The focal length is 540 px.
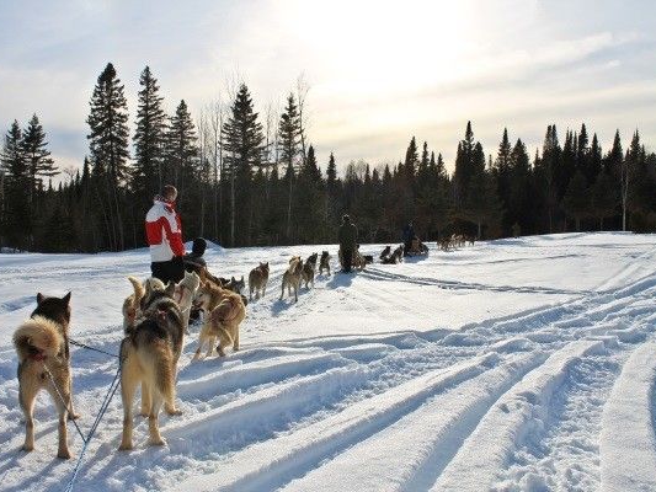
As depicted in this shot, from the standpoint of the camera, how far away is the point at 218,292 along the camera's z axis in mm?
7870

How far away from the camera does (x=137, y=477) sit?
3513 millimetres

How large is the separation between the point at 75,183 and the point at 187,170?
1896 cm

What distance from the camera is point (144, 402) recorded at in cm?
448

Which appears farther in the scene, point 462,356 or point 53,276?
point 53,276

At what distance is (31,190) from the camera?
4208 centimetres

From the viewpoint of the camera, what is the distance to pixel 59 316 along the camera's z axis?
16.0 feet

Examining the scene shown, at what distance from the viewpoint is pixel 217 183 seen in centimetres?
3840

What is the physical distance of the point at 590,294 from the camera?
12270mm

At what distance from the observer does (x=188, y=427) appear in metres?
4.29

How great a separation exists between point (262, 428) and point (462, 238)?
2815 centimetres

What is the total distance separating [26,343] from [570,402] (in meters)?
4.76

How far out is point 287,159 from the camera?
41.0 metres

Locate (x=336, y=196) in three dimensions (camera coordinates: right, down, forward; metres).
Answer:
(1.16, -6.80, 73.43)

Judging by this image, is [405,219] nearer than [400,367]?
No

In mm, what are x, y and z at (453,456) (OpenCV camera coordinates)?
(916, 1541, 3953)

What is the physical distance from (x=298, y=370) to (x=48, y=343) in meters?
2.86

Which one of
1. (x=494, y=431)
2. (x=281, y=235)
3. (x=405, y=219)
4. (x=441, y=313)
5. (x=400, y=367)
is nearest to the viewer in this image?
(x=494, y=431)

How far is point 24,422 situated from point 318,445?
2424mm

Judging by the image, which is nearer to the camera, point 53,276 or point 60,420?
point 60,420

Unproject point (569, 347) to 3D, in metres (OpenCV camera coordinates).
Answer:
(3.20, 1.35, 7.22)

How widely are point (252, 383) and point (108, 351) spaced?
84.7 inches

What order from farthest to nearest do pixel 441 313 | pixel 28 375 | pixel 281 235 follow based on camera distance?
1. pixel 281 235
2. pixel 441 313
3. pixel 28 375
